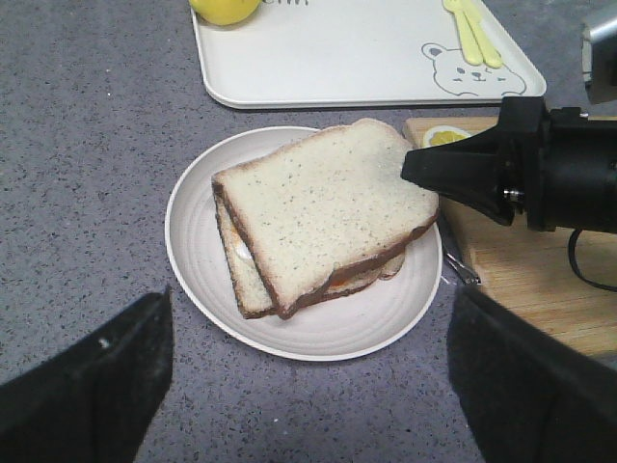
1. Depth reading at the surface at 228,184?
About 12.7 inches
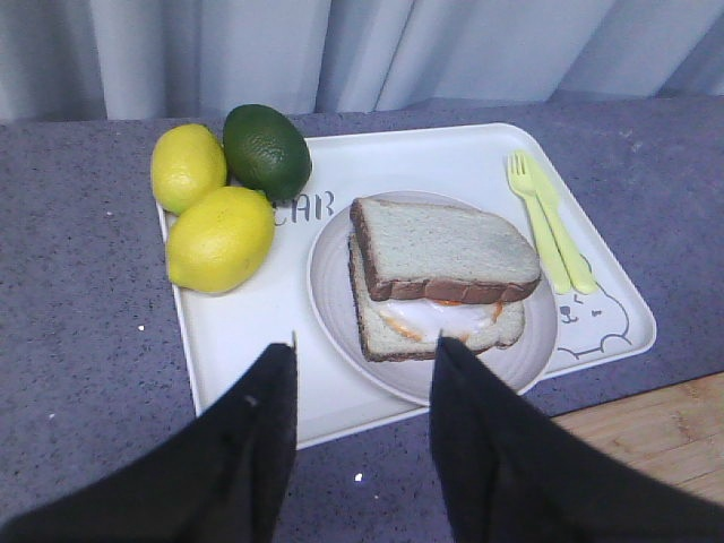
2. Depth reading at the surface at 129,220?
About 16.8 inches
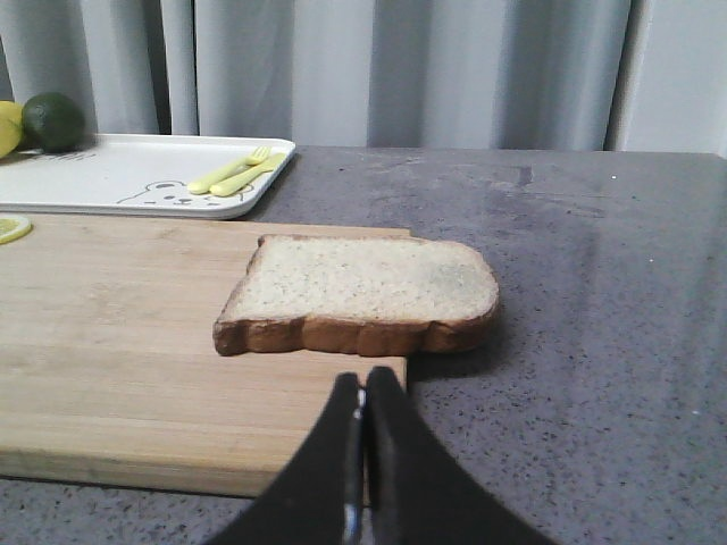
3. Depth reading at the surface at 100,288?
About 12.8 inches
